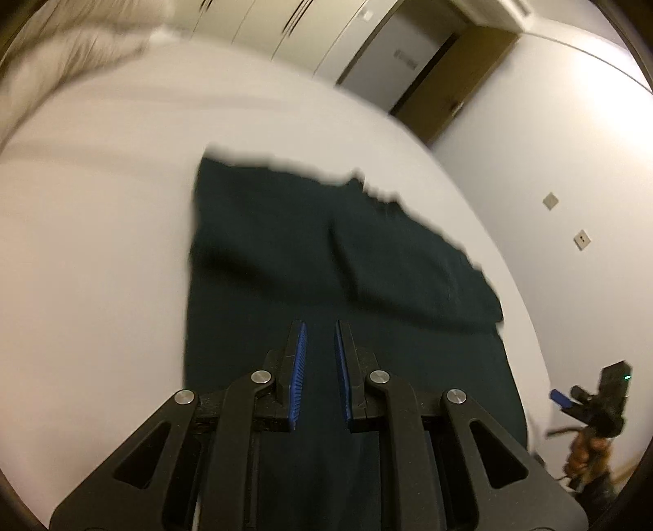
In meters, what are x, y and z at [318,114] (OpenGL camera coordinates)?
(-0.006, 0.458, -0.682)

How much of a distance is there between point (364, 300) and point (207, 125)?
378mm

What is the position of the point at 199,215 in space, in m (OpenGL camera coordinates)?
(-0.113, 0.045, -0.214)

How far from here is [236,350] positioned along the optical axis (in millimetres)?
170

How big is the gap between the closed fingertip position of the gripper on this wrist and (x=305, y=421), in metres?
0.080

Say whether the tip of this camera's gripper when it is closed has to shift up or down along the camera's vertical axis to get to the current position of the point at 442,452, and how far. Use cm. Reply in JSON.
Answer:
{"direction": "down", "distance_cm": 2.3}

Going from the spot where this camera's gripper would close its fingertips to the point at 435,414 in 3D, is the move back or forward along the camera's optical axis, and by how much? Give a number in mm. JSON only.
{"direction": "back", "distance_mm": 67}

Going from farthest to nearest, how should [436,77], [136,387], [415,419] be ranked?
[436,77]
[136,387]
[415,419]

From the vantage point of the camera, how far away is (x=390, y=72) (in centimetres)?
260.2

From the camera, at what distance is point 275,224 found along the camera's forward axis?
257 mm

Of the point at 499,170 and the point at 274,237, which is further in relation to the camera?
the point at 499,170

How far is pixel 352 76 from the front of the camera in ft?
8.443

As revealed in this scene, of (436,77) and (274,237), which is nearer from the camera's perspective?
(274,237)

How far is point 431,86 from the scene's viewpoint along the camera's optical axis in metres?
2.228

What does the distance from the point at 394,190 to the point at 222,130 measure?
38.7 cm

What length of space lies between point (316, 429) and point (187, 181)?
0.284 meters

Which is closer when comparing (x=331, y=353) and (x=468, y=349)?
(x=331, y=353)

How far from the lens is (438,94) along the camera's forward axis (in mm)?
2110

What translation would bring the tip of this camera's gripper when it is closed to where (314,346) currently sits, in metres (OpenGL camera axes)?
(-0.005, -0.032, -0.067)

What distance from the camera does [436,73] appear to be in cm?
214.0

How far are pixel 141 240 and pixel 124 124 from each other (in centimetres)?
25.4

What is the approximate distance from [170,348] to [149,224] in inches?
4.88

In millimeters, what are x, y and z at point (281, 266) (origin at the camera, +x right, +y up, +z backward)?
(-37, -2, -233)

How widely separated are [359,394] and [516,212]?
1.919 m

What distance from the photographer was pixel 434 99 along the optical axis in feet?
7.118

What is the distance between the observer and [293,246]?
251mm

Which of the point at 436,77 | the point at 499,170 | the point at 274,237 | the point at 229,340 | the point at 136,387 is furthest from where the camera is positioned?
the point at 436,77
